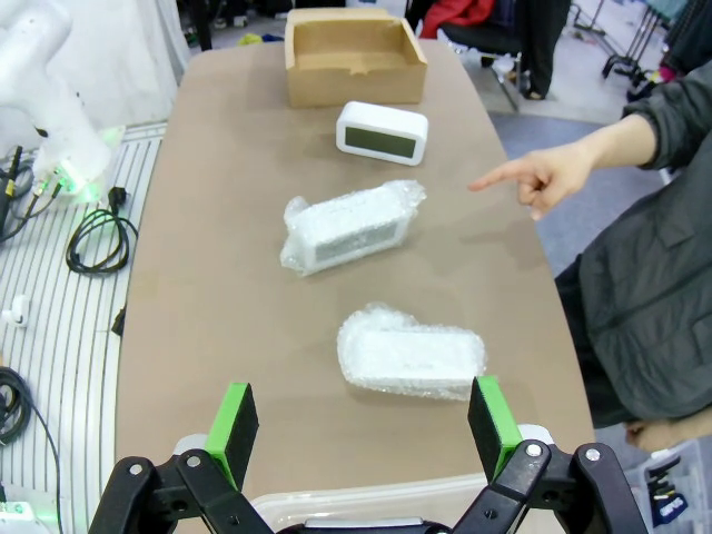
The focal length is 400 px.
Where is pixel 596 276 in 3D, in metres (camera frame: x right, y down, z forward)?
(0.405, 0.004, 0.597)

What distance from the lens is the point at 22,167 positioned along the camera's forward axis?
30.62 inches

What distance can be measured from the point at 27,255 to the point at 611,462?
0.981m

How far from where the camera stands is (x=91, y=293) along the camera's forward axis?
64.0 cm

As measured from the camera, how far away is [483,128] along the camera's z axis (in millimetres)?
680

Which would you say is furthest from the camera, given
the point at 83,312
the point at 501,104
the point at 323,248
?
the point at 501,104

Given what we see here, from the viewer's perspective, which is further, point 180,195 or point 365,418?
point 180,195

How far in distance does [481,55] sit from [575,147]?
2421mm

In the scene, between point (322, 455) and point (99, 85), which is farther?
point (99, 85)

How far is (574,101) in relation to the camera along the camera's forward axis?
228.8 centimetres

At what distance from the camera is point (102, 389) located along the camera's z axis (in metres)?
0.561

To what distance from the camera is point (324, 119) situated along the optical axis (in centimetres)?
67.0

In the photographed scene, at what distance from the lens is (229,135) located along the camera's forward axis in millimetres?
646

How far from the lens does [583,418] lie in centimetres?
43.9

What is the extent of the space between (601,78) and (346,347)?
10.813ft

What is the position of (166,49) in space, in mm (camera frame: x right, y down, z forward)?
(-969, -1149, 1691)

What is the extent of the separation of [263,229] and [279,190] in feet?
0.238

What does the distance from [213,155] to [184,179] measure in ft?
0.214

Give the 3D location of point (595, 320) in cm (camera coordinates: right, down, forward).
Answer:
(40.4, 7.9, 59.6)

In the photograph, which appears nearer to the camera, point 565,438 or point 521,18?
point 565,438

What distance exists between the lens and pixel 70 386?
21.91 inches

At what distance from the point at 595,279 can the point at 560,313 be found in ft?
0.517

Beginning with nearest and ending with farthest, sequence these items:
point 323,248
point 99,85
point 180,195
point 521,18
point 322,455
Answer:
point 322,455 < point 323,248 < point 180,195 < point 99,85 < point 521,18
